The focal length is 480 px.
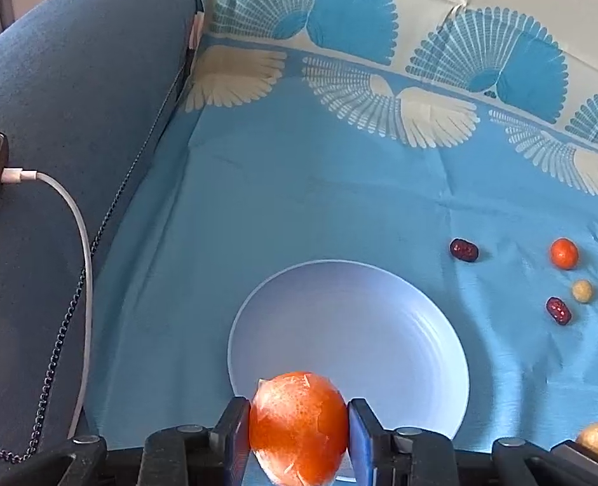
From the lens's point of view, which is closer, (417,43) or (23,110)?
(23,110)

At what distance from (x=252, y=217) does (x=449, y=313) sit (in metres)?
0.21

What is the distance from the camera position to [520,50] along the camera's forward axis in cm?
62.3

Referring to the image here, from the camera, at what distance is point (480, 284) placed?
0.46 meters

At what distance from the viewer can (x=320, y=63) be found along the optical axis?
65.1 centimetres

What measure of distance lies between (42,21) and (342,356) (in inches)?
16.97

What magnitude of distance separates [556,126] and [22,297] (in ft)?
2.55

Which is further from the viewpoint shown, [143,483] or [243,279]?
[243,279]

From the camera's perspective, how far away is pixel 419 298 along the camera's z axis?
16.04 inches

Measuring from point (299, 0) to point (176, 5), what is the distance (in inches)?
6.66

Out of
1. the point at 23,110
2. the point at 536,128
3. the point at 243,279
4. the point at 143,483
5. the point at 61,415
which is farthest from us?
the point at 536,128

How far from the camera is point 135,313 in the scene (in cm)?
35.8

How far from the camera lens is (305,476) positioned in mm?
127

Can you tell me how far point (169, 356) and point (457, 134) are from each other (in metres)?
0.49

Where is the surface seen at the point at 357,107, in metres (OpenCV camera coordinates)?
(0.079, -0.186, 0.627)

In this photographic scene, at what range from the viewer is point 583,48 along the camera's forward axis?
23.84 inches

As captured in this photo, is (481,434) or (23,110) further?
(481,434)

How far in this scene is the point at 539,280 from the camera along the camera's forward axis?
1.578ft

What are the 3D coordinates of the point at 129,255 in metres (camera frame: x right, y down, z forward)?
(-0.149, 0.008, 0.400)

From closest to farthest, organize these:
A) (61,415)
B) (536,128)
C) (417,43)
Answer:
(61,415) < (417,43) < (536,128)

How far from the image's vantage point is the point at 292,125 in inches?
22.93

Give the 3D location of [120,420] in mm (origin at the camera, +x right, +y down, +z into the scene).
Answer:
(-126, 121, 298)

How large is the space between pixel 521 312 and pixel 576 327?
0.07 metres
